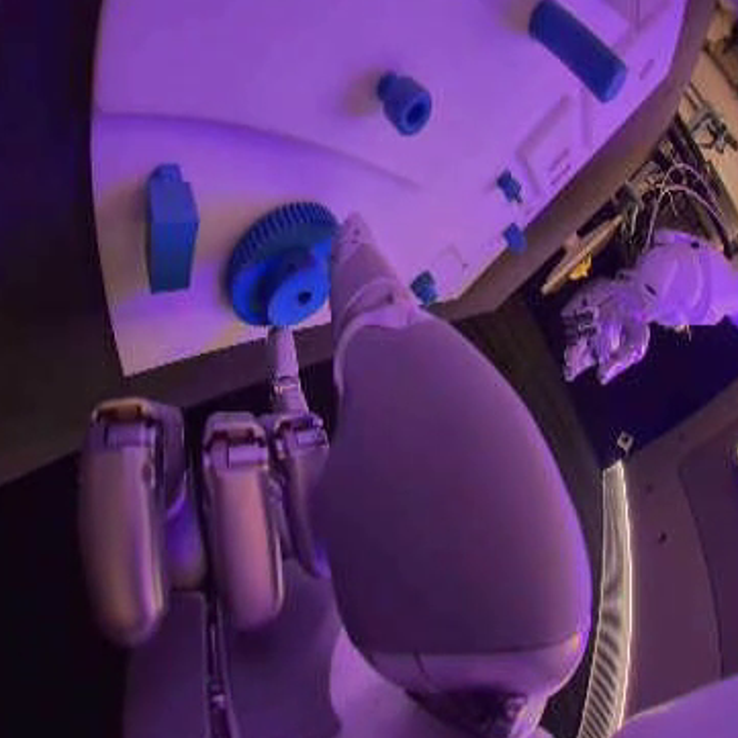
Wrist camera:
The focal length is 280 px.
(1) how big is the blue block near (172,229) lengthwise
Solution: 3.1cm.
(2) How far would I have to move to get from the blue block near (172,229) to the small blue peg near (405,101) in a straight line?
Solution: 6.7cm.
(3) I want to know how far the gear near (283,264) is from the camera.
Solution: 10.5cm.
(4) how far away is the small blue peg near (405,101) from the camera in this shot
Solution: 6.0cm.
